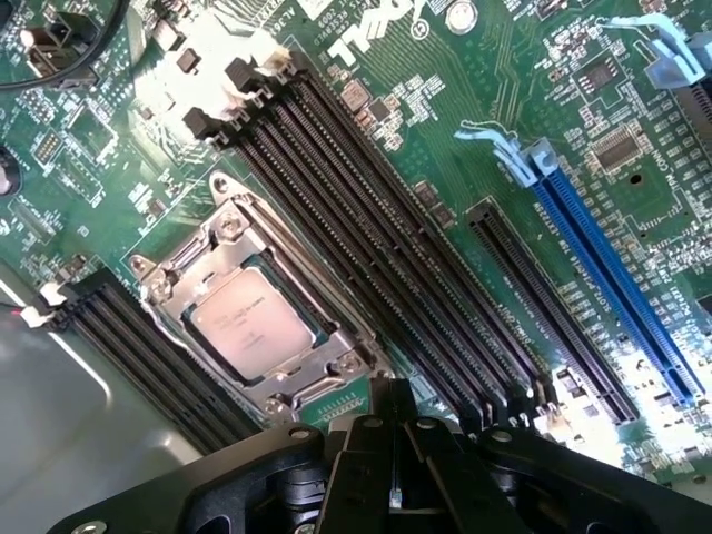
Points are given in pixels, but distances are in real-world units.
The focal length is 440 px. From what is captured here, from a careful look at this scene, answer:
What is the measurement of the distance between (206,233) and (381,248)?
0.215 ft

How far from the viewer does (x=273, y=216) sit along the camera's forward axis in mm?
159

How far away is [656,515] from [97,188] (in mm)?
199

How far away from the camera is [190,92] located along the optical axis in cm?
14.7

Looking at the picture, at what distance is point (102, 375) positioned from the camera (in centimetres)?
21.5

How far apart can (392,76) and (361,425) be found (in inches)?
3.92

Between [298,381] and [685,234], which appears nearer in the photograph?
[685,234]

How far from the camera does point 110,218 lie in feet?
0.586

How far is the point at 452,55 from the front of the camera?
124 mm

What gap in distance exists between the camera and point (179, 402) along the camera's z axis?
0.687 feet

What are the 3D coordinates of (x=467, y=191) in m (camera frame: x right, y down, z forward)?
(0.036, -0.026, 0.139)

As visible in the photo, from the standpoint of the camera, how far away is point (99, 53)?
0.447 ft

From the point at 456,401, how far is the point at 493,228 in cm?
7.3

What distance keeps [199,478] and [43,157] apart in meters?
0.156

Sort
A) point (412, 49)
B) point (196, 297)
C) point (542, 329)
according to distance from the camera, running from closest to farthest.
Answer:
1. point (412, 49)
2. point (542, 329)
3. point (196, 297)

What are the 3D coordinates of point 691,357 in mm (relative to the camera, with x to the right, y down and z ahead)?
(112, 29, 144)

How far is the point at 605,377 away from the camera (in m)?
0.143

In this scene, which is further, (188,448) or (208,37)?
(188,448)

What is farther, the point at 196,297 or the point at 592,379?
the point at 196,297

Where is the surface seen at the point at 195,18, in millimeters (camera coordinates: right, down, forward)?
(-50, -80, 136)

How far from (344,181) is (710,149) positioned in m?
0.103

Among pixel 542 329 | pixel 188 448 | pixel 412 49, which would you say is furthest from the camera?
pixel 188 448

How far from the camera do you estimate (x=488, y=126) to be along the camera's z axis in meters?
0.130
